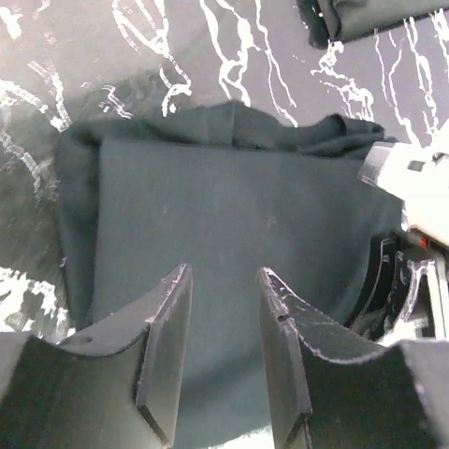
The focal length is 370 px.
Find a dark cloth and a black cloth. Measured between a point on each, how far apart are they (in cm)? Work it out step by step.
Dark cloth: at (352, 19), depth ≈ 30.4 cm
Black cloth: at (229, 192), depth ≈ 26.9 cm
Gap in the image plane ≈ 18.2 cm
Depth gap = 30.4 - 26.9 = 3.5 cm
Distance = √(gap in the image plane² + depth gap²) = √(18.2² + 3.5²) = 18.5 cm
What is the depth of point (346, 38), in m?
0.324
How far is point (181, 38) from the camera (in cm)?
25.8
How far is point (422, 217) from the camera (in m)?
0.206
